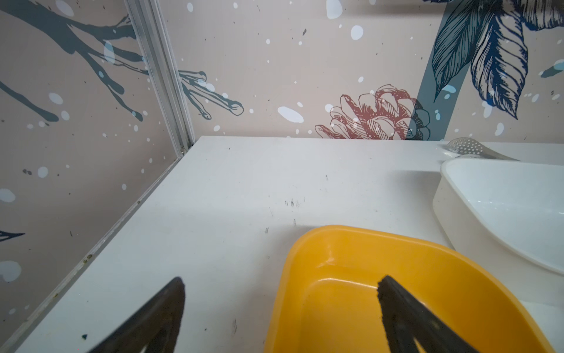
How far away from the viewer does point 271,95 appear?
17.92 inches

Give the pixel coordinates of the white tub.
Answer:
(488, 214)

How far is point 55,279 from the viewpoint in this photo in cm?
25.6

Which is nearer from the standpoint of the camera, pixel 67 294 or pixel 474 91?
pixel 67 294

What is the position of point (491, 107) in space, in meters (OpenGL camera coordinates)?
(0.463, 0.132, -0.435)

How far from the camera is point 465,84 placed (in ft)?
1.374

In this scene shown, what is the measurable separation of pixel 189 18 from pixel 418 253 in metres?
0.510

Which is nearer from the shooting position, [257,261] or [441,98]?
[257,261]

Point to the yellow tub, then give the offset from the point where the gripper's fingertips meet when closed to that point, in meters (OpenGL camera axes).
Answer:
(335, 259), offset (0.057, -0.033, -0.108)

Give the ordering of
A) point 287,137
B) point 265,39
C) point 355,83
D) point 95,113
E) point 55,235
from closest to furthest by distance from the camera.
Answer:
point 55,235 < point 95,113 < point 265,39 < point 355,83 < point 287,137

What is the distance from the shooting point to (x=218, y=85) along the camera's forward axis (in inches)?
17.79

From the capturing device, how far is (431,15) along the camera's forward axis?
14.42 inches

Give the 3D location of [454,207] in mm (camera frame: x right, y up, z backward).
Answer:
(199, -38, -226)

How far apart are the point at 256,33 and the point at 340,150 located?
0.923 ft

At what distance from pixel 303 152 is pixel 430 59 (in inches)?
12.20

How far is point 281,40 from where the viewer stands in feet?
1.319

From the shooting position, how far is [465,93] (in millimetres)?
427

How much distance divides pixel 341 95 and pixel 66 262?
1.767 feet

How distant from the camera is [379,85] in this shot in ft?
1.413
